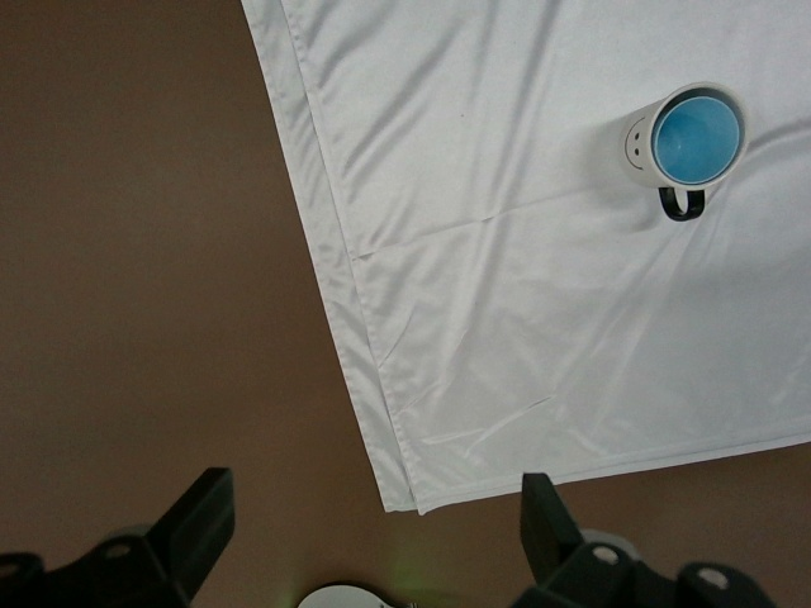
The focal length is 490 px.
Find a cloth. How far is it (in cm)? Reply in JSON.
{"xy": [527, 322], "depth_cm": 58.1}
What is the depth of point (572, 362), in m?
0.591
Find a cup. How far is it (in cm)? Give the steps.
Position in the image: (686, 139)
Opposite edges: (652, 103), (724, 178)
Span in pixels = √((724 − 652)² + (178 − 103)²) = 104 px
Actual span ≈ 9.8 cm
Distance from the camera = focal length × actual span / span in pixels = 490 × 9.8 / 104 = 46.2 cm
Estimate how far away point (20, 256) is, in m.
0.583
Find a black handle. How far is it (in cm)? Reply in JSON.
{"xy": [672, 208], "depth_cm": 52.5}
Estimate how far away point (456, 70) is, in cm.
52.2
